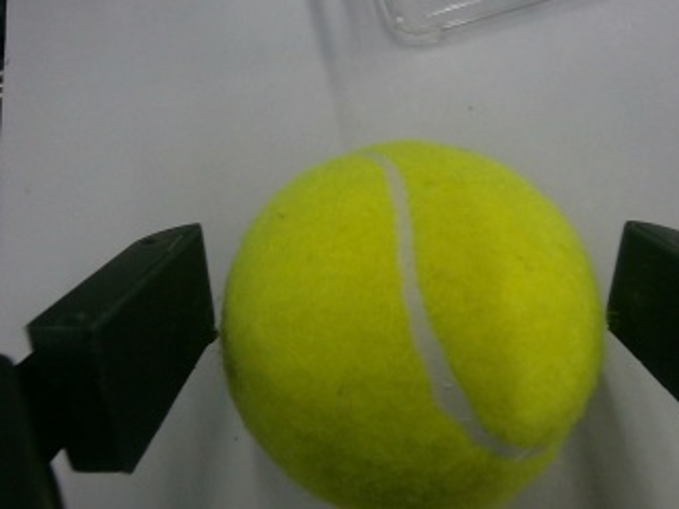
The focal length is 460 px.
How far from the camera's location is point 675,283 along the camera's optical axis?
0.236ft

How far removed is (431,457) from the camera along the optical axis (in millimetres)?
64

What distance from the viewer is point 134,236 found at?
14.7cm

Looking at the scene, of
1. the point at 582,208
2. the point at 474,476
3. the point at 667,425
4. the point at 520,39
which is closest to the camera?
the point at 474,476

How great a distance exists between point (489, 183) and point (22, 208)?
154mm

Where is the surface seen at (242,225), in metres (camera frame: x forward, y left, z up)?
(0.140, 0.028, 0.009)

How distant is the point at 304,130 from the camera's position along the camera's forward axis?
0.484ft

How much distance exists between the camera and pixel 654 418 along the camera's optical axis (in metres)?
0.102

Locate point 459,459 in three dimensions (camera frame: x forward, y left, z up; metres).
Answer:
(0.064, -0.017, -0.029)

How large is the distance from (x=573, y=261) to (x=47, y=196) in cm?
16.0

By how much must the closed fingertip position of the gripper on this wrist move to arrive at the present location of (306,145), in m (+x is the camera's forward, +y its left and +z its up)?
(0.034, 0.028, 0.041)

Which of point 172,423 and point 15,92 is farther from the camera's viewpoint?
point 15,92

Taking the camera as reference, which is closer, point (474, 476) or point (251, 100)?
point (474, 476)

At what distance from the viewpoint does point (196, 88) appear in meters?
0.161

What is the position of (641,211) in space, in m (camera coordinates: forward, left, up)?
(0.119, -0.082, 0.012)

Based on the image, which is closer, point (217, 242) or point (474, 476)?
point (474, 476)

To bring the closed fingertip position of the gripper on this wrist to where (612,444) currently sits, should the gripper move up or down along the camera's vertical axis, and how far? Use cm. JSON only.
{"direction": "down", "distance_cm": 3.8}

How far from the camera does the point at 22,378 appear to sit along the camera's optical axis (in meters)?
0.064

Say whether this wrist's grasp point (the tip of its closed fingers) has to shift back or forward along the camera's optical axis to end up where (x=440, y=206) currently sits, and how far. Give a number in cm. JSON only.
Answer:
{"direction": "back", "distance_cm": 4.3}

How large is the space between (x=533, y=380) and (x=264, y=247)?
0.153 ft

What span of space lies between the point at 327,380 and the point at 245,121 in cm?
11.0

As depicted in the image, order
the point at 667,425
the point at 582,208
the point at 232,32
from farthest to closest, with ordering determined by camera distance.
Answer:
the point at 232,32 → the point at 582,208 → the point at 667,425

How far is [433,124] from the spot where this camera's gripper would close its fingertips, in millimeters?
55

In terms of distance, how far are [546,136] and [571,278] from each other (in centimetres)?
7.7

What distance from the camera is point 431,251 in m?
0.066

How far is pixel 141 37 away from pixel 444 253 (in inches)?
6.33

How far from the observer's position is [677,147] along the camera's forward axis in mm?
122
